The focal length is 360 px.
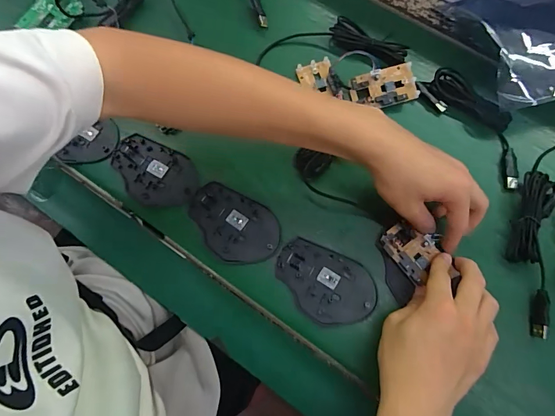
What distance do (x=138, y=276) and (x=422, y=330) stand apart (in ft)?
0.95

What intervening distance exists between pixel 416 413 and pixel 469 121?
32.5 cm

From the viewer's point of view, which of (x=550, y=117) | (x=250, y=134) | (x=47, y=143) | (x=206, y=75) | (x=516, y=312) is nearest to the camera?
(x=47, y=143)

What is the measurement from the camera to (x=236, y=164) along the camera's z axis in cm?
42.5

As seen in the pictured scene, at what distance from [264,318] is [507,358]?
25.1 cm

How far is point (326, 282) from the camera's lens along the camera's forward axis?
38.6 centimetres

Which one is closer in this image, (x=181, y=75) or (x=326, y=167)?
(x=181, y=75)

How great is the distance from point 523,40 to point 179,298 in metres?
0.47

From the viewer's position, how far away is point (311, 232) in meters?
0.42

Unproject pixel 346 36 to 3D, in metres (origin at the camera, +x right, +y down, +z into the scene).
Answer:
(0.086, -0.215, 0.455)

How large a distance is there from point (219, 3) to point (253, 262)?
35.3 cm

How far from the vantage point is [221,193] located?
16.45 inches

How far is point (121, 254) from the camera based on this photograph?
40.5 cm

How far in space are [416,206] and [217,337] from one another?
0.776 ft

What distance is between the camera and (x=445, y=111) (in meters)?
0.43

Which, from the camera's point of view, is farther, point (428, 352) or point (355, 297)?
point (355, 297)

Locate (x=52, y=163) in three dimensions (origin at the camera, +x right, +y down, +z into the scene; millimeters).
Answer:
(-266, -53, 443)

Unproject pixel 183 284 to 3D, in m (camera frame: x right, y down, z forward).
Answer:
(-0.099, 0.081, 0.393)

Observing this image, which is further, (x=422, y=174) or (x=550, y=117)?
(x=550, y=117)

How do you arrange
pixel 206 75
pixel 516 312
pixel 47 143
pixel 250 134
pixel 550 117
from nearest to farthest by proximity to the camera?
1. pixel 47 143
2. pixel 206 75
3. pixel 250 134
4. pixel 516 312
5. pixel 550 117

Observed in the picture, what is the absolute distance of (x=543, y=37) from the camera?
39.7 cm

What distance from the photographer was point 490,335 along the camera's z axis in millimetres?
320

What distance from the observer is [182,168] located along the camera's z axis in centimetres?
43.0
